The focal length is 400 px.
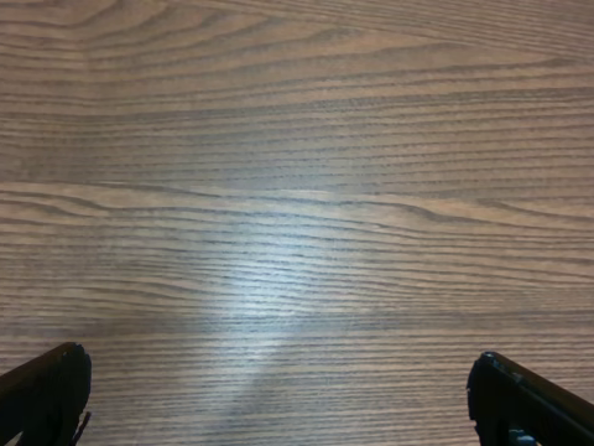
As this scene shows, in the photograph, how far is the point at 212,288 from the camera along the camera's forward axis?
0.22 metres

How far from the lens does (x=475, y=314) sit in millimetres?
252

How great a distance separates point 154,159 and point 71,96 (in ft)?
0.19

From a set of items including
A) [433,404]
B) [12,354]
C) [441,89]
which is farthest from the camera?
[441,89]

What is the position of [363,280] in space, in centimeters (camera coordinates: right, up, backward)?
(3.9, -3.4, -23.9)

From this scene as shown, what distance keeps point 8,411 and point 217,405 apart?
0.497 feet

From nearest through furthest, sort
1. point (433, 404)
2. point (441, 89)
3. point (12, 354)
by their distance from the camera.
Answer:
point (12, 354), point (433, 404), point (441, 89)

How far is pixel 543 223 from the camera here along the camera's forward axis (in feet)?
0.92

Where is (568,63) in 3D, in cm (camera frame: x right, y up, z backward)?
(21.3, 12.5, -32.1)

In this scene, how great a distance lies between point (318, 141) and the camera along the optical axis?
0.829 feet

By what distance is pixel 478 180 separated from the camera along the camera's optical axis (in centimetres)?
27.5

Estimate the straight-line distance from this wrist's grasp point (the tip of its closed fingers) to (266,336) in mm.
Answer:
127

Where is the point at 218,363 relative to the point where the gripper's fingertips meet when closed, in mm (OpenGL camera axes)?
(-37, -40, -114)

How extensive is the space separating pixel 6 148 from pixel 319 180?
0.17 meters

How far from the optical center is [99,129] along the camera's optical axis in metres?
0.22

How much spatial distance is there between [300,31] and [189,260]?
16.8 centimetres

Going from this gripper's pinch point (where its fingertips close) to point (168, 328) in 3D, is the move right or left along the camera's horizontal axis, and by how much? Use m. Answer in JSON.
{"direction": "left", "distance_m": 0.062}

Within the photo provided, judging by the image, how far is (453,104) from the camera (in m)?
0.28

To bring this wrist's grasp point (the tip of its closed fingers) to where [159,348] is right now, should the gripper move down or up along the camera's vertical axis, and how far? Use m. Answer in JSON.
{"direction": "down", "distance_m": 0.031}

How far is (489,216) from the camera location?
10.65 inches

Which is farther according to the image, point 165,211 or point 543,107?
point 543,107

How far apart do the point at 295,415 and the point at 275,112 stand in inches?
6.92

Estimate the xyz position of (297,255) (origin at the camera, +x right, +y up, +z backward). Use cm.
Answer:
(0.0, -1.9, -23.3)

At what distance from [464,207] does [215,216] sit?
0.16 m

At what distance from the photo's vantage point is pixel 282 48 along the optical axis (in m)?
0.26

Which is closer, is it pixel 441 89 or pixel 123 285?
pixel 123 285

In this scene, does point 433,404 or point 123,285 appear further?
point 433,404
